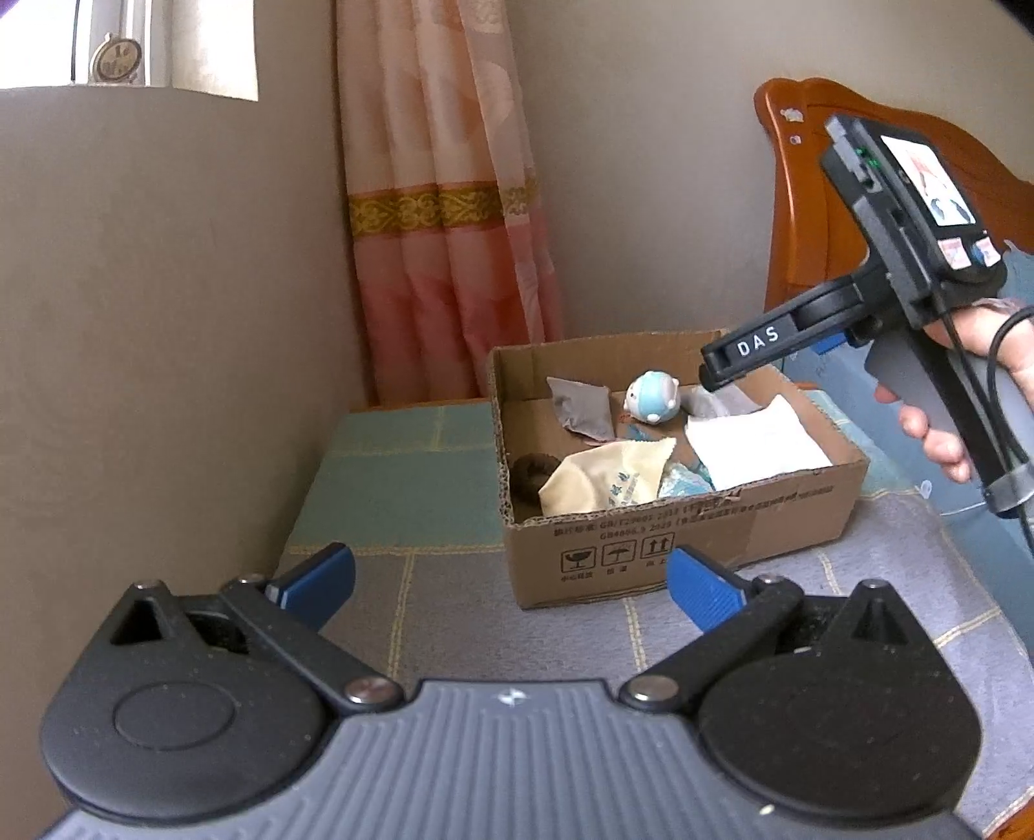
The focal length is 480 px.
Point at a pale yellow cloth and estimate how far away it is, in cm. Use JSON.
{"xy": [608, 482], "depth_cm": 34.9}
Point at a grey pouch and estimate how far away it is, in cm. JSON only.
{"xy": [582, 408], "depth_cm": 42.8}
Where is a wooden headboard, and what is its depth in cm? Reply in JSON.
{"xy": [795, 194], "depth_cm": 87.3}
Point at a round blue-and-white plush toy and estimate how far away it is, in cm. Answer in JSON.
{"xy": [653, 398], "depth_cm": 40.8}
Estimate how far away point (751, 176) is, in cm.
98.9
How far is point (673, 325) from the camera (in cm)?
121.6
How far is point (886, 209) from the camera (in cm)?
14.0
